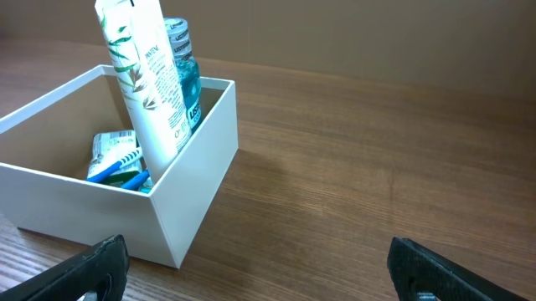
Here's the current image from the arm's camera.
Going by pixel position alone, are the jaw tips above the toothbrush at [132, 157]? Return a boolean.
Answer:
false
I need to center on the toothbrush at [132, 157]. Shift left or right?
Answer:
left
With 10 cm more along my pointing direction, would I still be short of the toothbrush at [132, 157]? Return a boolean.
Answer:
true
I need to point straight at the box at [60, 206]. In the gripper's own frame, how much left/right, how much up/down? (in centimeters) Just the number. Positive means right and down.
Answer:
-16.8, 6.2
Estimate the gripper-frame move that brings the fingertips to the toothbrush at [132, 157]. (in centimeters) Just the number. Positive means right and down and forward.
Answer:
-15.7, 6.9, 21.2
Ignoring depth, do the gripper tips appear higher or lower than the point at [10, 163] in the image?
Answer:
lower
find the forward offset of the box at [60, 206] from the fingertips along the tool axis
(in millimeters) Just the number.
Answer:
108
